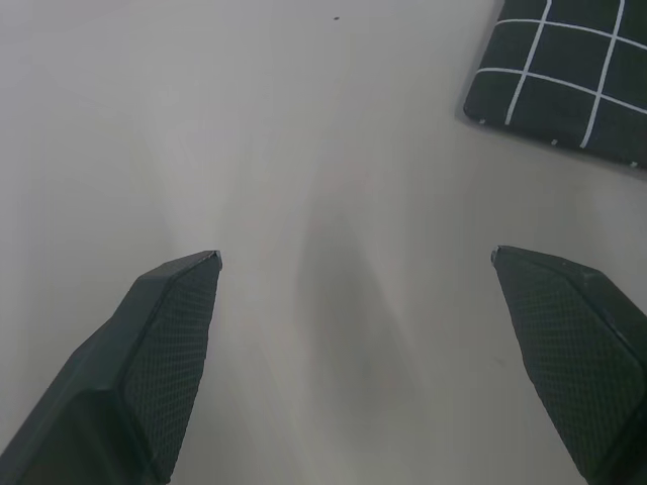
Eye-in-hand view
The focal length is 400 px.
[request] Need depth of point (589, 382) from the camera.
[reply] Approximately 6.6 cm
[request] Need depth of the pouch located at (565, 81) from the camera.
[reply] Approximately 18.7 cm
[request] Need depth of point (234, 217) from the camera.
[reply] Approximately 16.2 cm
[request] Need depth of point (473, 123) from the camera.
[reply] Approximately 19.3 cm
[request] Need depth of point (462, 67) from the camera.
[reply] Approximately 21.3 cm
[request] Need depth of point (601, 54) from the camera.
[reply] Approximately 19.2 cm
